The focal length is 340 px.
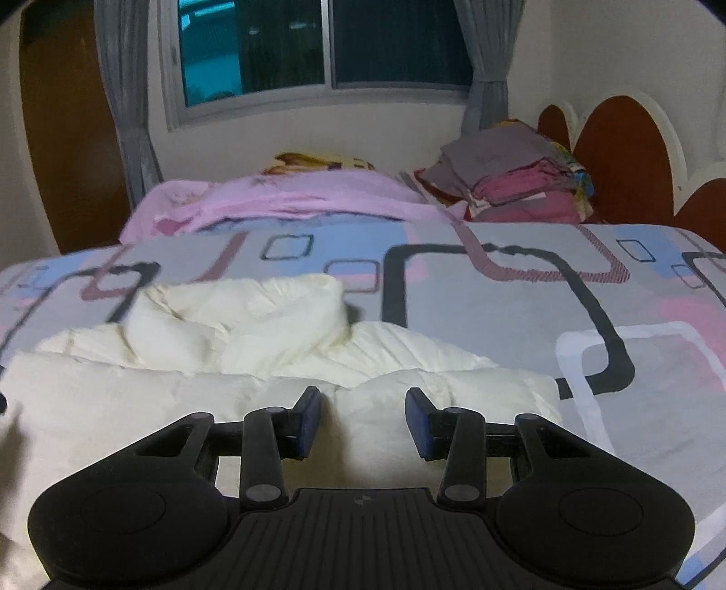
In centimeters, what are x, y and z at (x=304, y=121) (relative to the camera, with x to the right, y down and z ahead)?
(-28.7, -95.7, 147.6)

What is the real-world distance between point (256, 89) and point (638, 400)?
187.0 cm

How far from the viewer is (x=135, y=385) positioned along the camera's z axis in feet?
0.627

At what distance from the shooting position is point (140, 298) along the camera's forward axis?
283 mm

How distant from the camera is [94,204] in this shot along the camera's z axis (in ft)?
5.006

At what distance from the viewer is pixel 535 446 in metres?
0.070

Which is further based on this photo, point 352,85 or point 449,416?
point 352,85

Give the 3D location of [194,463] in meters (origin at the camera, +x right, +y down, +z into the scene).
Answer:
(-0.037, 0.033, 0.063)

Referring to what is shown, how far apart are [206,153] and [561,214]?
1.683m

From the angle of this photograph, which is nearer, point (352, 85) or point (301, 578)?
point (301, 578)

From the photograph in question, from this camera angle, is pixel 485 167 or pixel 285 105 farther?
pixel 285 105

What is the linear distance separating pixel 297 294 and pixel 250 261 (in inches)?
6.80

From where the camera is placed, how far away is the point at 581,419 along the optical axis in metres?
0.218

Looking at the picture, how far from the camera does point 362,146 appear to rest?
1567 millimetres

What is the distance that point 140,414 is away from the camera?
0.174 m

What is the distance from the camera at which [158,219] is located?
22.48 inches

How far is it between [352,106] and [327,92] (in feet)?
0.486

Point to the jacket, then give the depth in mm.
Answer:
(227, 363), 248 mm
